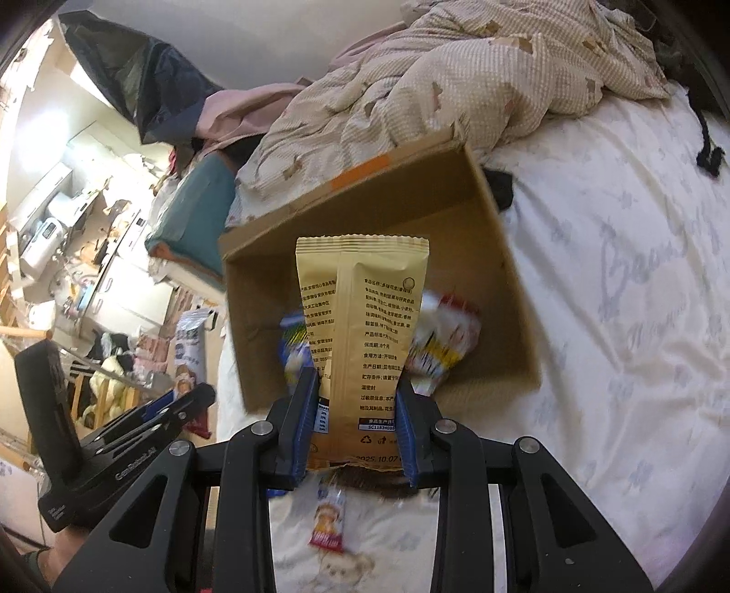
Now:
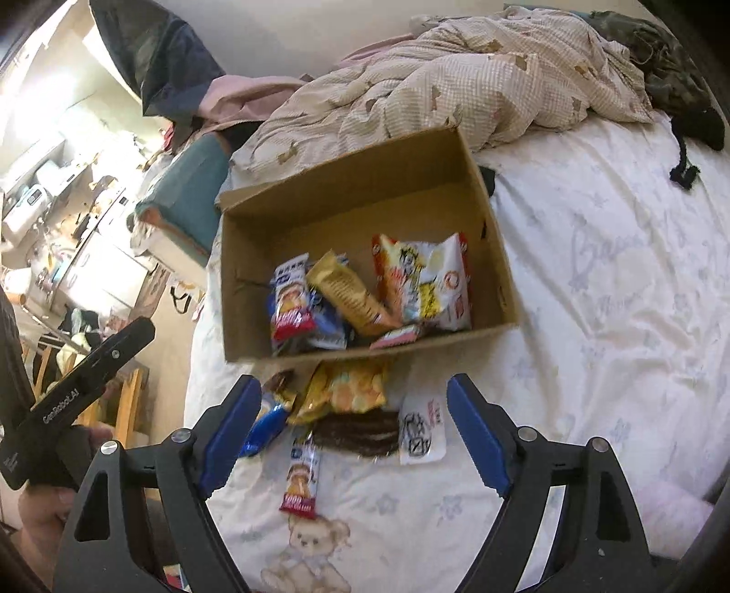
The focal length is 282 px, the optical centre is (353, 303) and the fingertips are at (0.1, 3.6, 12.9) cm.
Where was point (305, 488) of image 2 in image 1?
[332, 526]
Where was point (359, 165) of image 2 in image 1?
[363, 189]
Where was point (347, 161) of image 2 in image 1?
[351, 185]
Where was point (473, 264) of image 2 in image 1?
[492, 297]
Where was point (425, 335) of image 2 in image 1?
[443, 382]
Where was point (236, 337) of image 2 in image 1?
[253, 385]
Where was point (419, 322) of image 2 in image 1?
[434, 376]
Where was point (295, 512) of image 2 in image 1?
[323, 546]
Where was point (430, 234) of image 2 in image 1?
[449, 262]
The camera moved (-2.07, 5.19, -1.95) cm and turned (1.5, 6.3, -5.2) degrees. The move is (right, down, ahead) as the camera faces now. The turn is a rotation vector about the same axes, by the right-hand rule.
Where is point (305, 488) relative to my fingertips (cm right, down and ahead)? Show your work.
Match in image 1: (332, 526)
Lens distortion: too large to triangulate
Depth: about 23.7 cm
Right of the camera: about -4.8 cm
Down from the camera: about 18.7 cm
Offset = (right, down, depth) - fingertips = (-4.8, 18.7, 23.7) - (0.1, 3.6, 12.9) = (-4.9, 15.1, 10.8) cm
Between the fingers? no
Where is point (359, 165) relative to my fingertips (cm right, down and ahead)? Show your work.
Match in image 1: (363, 189)
Lens distortion: too large to triangulate
Depth: about 26.0 cm
Right of the camera: about 0.6 cm
Down from the camera: about -13.9 cm
Offset = (right, down, depth) - fingertips = (0.6, -13.9, 26.0) - (0.1, 3.6, 12.9) = (0.5, -17.5, 13.1) cm
Between the fingers? no
